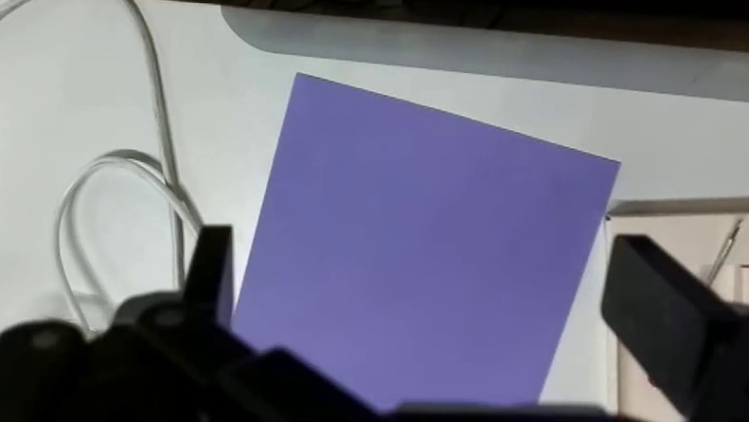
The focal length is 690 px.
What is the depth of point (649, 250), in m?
0.146
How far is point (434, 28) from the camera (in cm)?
54.7
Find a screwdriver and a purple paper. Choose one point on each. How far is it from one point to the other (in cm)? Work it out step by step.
Screwdriver: pixel (723, 249), depth ≈ 47.9 cm
Purple paper: pixel (432, 211), depth ≈ 55.8 cm
Difference in the image plane ≈ 18.6 cm
Depth difference = 55.8 − 47.9 = 7.9 cm
Straight-line distance = √(difference in the image plane² + depth difference²) = √(18.6² + 7.9²) = 20.2 cm
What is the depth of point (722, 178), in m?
0.500
